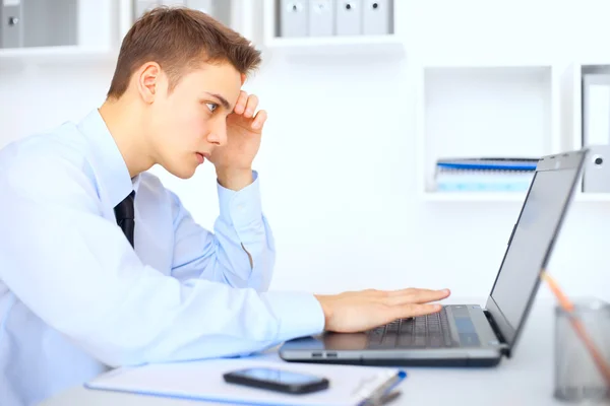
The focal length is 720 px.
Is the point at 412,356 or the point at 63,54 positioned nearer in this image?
the point at 412,356

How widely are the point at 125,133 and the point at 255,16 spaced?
96cm

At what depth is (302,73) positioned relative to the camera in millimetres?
2418

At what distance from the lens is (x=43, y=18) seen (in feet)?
7.59

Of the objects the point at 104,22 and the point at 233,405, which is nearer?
the point at 233,405

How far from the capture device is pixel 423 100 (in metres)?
2.13

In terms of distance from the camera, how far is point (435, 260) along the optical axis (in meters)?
2.38

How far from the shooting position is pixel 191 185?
2.48 meters

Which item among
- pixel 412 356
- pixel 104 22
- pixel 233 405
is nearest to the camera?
pixel 233 405

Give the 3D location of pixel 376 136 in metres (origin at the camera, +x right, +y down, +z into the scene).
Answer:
(0.24, -0.22, 2.39)

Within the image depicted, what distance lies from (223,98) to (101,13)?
1.19 m

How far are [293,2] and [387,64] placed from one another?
15.2 inches

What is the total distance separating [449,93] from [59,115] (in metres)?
1.34

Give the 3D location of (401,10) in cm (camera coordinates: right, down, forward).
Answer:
(31, -62, 234)

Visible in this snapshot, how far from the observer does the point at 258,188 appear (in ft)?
5.88

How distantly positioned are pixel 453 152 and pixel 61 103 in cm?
136

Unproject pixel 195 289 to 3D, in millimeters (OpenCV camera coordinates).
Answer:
(-160, 127, 1061)

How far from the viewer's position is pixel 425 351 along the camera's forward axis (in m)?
1.00

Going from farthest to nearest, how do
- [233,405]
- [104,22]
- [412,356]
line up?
[104,22] > [412,356] > [233,405]

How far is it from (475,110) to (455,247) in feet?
1.48

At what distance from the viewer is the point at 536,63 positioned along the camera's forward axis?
2.10 metres

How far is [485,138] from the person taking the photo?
92.2 inches

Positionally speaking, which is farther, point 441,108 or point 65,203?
point 441,108
